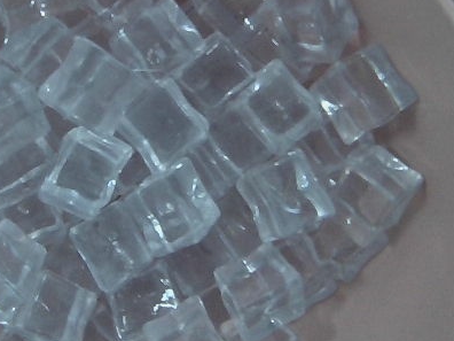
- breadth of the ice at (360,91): 2.5cm
